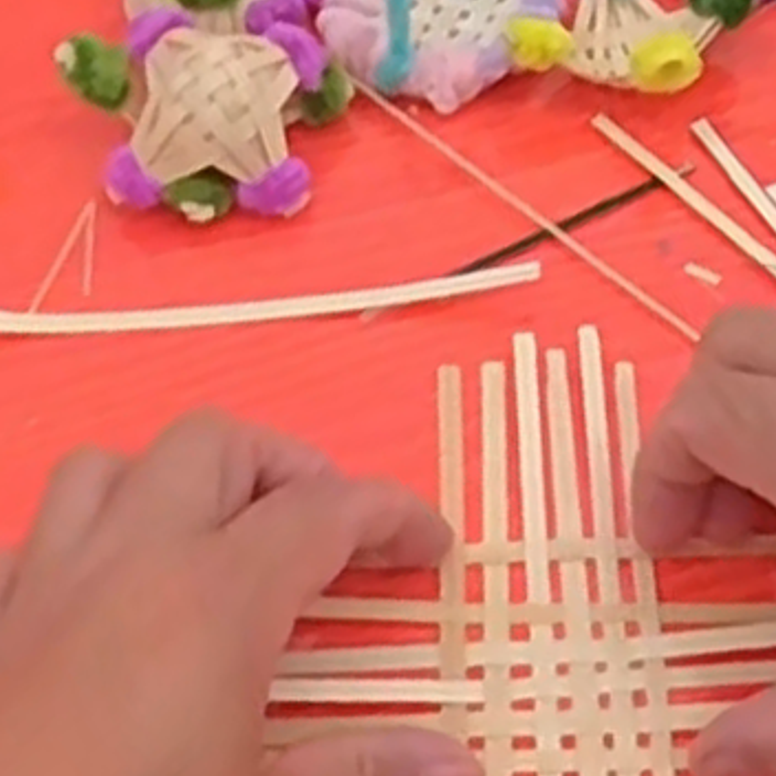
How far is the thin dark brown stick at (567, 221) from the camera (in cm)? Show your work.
Endpoints: (464, 273), (657, 182)
True span ≈ 5.8 cm
Apparent span = √((657 − 464)² + (273 − 182)²) = 213 px
Focal length ≈ 1420 px
Distance from the camera = focal length × true span ÷ apparent span = 1420 × 5.8 ÷ 213 = 38.7 cm
